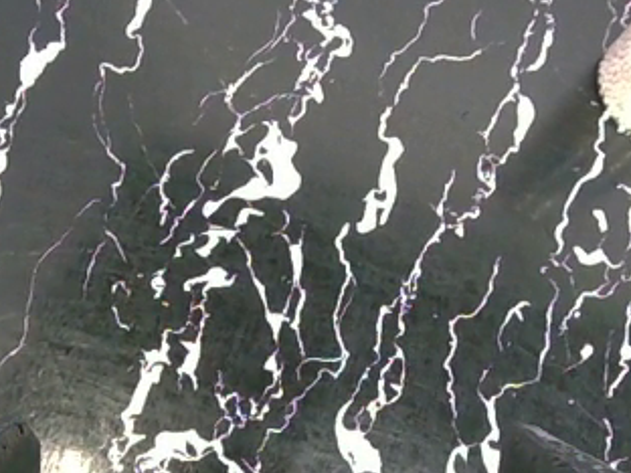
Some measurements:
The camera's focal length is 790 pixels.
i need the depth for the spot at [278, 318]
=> 0.363 m
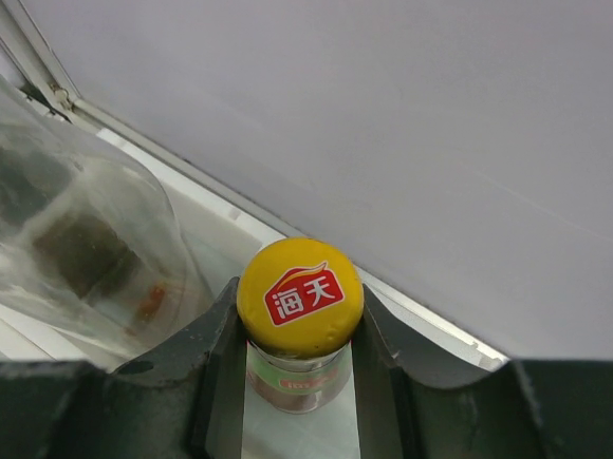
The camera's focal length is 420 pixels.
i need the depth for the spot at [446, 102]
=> 0.183 m
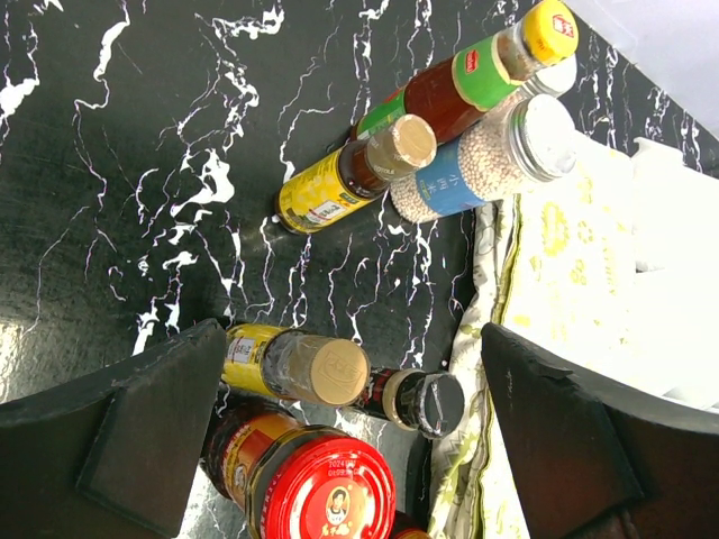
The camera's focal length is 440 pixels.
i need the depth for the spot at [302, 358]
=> 0.188 m
